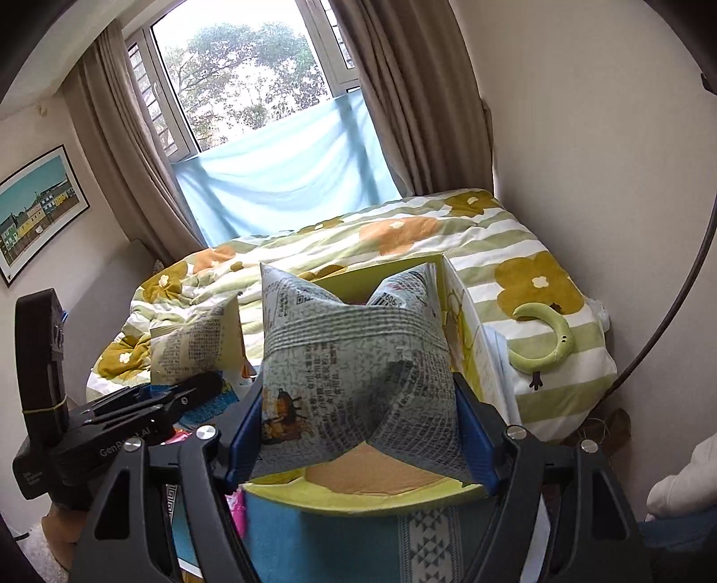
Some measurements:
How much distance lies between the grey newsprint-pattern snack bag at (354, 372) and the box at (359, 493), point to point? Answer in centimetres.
roughly 26.1 cm
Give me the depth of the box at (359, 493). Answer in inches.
roughly 10.0 in
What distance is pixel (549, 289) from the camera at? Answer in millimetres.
roughly 563 mm
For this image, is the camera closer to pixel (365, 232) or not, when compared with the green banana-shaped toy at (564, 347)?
no
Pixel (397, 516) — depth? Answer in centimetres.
roughly 22.5 cm
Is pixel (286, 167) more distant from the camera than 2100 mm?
no
